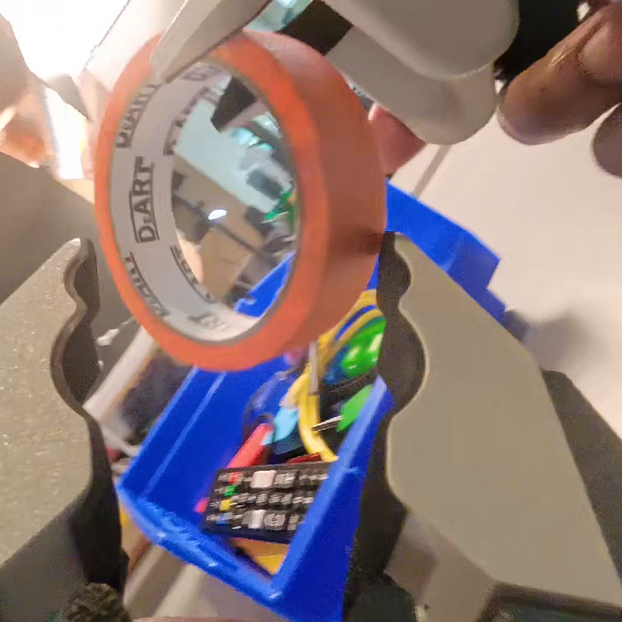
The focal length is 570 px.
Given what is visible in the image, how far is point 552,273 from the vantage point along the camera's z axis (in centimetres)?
31.9

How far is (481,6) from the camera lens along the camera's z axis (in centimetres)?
11.7

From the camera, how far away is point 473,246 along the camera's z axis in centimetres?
30.5

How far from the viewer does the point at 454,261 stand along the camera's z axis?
29.8cm

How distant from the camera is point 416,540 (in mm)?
71

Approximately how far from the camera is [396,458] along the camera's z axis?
0.078 metres

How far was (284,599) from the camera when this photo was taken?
23.1 centimetres

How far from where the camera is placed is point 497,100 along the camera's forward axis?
0.548 ft
